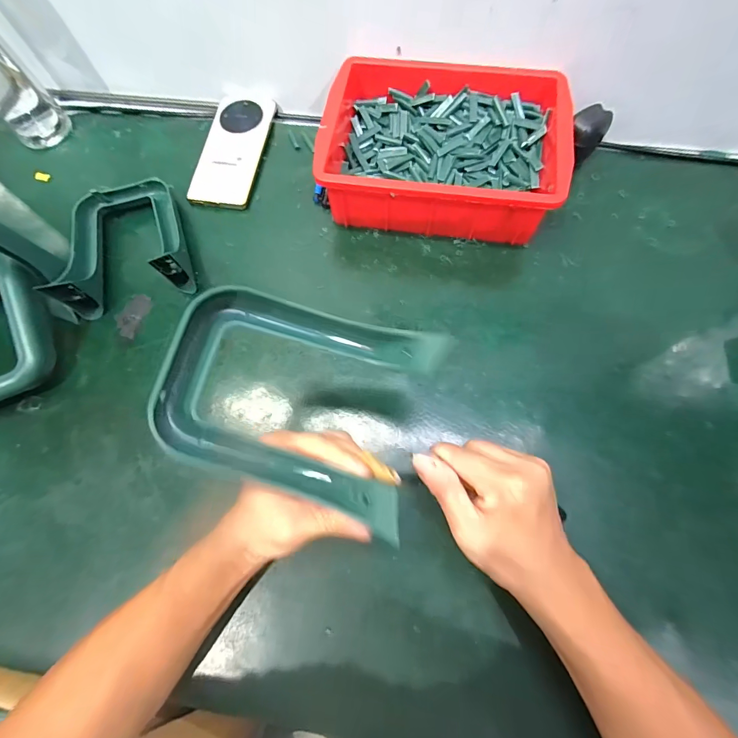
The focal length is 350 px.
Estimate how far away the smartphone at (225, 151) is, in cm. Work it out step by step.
Opposite edges: (255, 94), (220, 206)
Actual size across the view ≈ 14.7 cm
Size in pixels = √((255 − 220)² + (206 − 94)²) = 117 px
Depth = focal length × actual size / size in pixels = 350 × 14.7 / 117 = 44.0 cm
